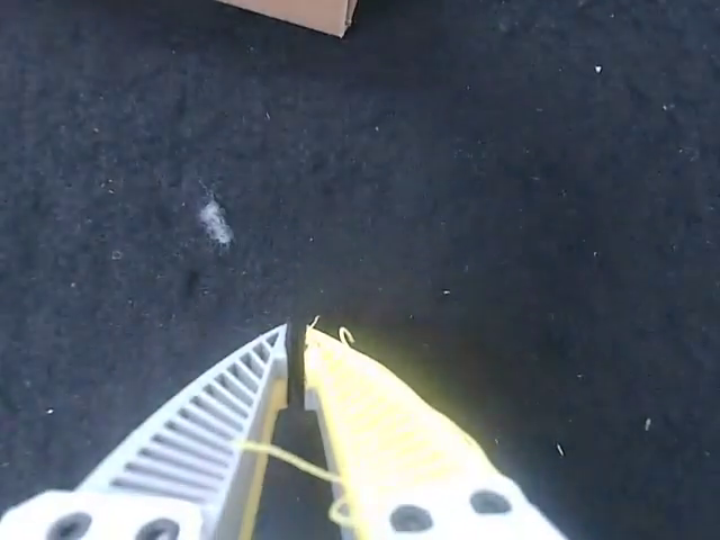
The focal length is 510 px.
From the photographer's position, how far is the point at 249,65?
0.550ft

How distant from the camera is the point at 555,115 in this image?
0.171m

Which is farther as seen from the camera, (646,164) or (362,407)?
(646,164)

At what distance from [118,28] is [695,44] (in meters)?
0.198

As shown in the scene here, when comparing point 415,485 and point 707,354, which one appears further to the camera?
point 707,354

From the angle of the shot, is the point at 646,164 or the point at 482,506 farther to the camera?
the point at 646,164

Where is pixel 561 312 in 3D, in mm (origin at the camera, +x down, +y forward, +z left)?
(15, 156, -66)

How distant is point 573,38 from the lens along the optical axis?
0.583ft

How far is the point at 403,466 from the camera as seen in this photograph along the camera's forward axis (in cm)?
8.2

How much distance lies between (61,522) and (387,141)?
5.23 inches

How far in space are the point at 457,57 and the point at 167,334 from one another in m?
0.129

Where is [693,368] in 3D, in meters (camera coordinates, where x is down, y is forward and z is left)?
(0.032, 0.155, -0.105)

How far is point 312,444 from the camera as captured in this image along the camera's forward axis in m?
0.140

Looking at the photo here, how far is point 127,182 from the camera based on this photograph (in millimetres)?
156

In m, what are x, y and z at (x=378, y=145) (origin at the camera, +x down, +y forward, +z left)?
(-0.038, 0.165, -0.010)

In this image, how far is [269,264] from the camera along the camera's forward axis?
154mm

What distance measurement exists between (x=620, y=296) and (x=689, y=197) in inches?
1.69

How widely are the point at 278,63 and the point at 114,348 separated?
4.02 inches

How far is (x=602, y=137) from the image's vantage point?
0.558 feet

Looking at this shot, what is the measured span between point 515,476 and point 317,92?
0.430ft

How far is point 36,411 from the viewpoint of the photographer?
14.0cm
